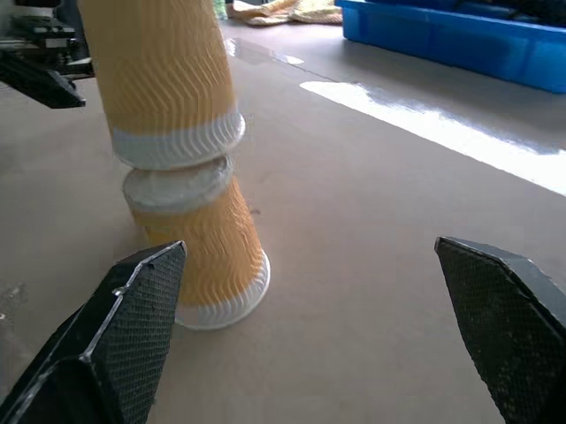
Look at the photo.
Of the base cup at [210, 256] and the top cup at [163, 79], the more remote from the camera is the base cup.
Measured point to point, the spot at pixel [339, 283] and the base cup at [210, 256] are 8.0 cm apart.
Along the camera's viewing axis, the spot at pixel [482, 254] is 7.9 cm out.
From the camera's viewpoint, the closer of the spot at pixel [147, 60] and the spot at pixel [316, 82] is the spot at pixel [147, 60].
